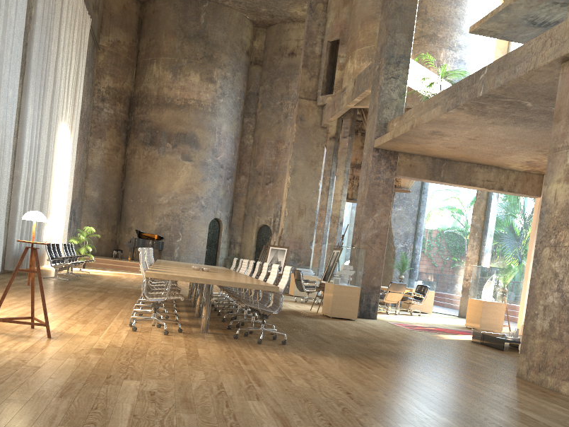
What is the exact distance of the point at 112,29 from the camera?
27.1m

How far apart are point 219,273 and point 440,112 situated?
464 centimetres

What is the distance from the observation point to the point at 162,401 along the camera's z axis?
4193 millimetres

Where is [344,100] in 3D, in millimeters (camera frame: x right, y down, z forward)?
(1743, -3253, 18654)

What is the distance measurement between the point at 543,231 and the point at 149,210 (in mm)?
21118

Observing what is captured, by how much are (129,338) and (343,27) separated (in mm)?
16177

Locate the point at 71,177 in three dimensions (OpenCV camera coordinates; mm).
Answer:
(-7307, -1199, 21528)

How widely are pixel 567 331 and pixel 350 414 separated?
3.49 m

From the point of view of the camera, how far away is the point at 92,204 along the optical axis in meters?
26.5

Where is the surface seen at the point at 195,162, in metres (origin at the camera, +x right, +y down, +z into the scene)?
(-3.80, -2.15, 26.98)

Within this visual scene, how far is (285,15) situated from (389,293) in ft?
52.4

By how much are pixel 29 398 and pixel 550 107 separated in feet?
27.9

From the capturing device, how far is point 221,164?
27.7 m

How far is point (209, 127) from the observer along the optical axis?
27292 millimetres

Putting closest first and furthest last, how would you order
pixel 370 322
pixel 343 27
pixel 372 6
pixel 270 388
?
1. pixel 270 388
2. pixel 370 322
3. pixel 372 6
4. pixel 343 27

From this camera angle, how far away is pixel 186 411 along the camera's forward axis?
4.01m

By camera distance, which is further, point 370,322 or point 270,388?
point 370,322

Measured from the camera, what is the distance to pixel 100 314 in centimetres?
873

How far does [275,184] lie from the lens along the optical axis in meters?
28.0

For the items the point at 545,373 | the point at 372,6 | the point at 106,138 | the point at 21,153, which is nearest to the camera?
the point at 545,373

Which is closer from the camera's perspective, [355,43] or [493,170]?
[493,170]

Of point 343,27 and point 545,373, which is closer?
point 545,373

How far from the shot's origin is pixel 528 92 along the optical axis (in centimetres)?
910
